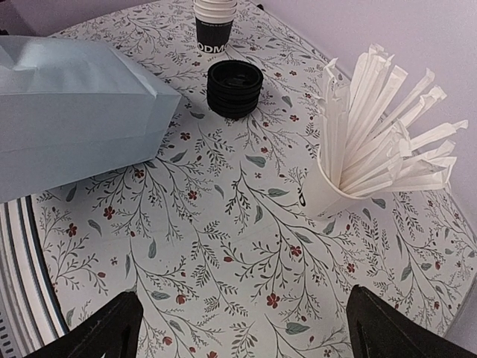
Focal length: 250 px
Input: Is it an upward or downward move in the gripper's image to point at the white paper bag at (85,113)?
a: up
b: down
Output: a: up
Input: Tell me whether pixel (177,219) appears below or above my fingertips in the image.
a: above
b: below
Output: a: above
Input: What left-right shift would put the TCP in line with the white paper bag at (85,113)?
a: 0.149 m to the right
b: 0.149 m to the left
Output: b: 0.149 m to the left
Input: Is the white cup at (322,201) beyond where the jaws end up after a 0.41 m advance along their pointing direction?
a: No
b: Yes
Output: a: No
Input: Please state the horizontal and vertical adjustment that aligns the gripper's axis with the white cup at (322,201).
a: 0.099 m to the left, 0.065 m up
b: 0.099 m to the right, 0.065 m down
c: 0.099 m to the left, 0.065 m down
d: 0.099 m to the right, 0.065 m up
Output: b: 0.099 m to the right, 0.065 m down
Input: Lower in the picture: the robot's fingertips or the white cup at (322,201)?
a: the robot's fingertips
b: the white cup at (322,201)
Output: a: the robot's fingertips
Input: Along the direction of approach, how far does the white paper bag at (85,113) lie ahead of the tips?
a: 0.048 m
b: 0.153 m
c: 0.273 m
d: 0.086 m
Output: b: 0.153 m
